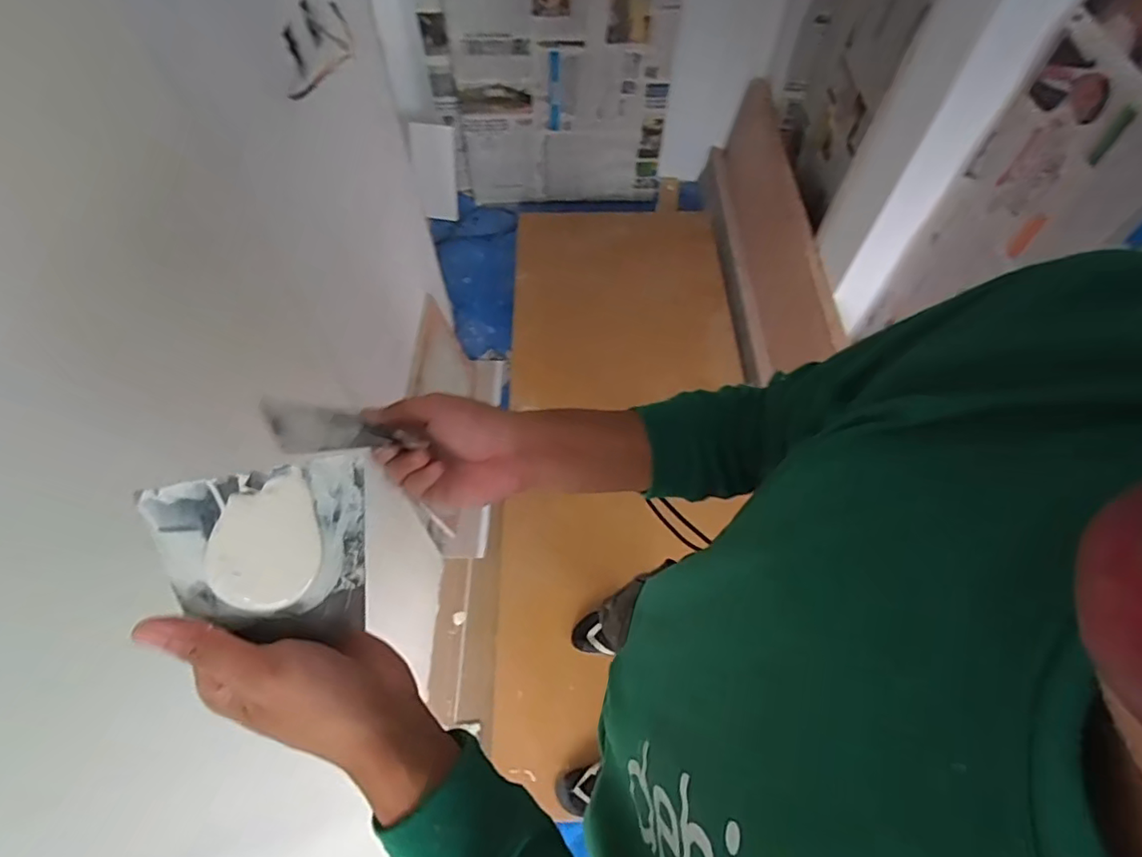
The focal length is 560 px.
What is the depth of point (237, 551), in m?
0.295
